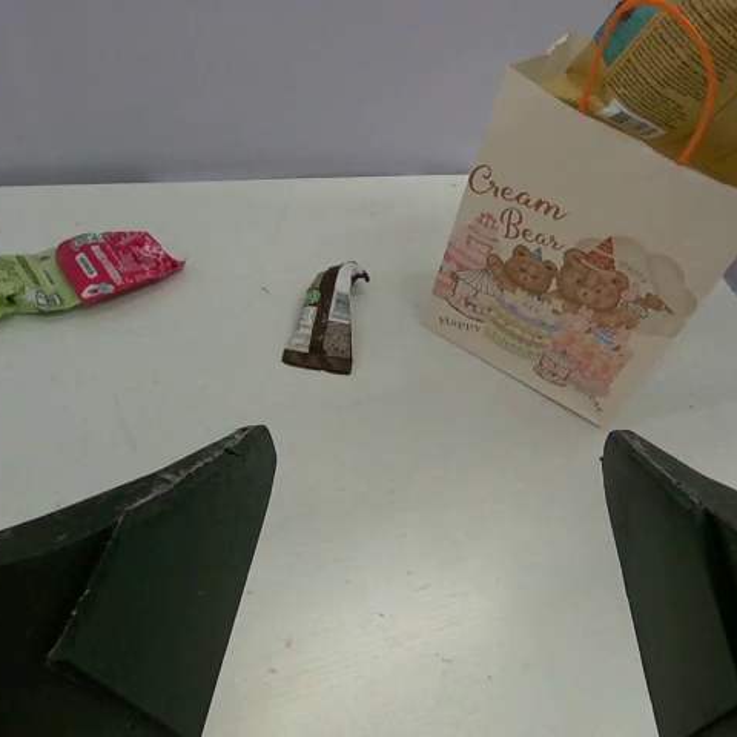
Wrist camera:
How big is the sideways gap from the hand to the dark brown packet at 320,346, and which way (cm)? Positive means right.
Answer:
-12
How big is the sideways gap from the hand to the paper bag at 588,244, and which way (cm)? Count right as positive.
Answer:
+11
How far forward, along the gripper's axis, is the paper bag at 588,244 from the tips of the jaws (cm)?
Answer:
29
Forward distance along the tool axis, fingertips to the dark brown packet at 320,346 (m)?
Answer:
0.29
